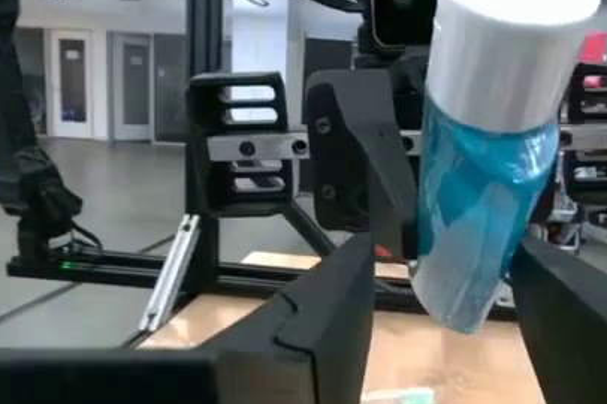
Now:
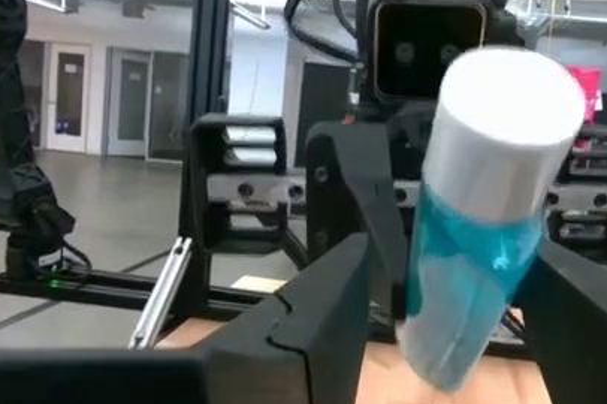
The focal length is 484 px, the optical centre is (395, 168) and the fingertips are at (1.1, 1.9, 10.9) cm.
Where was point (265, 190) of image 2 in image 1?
[267, 148]
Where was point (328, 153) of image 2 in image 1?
[328, 101]
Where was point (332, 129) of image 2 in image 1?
[331, 77]
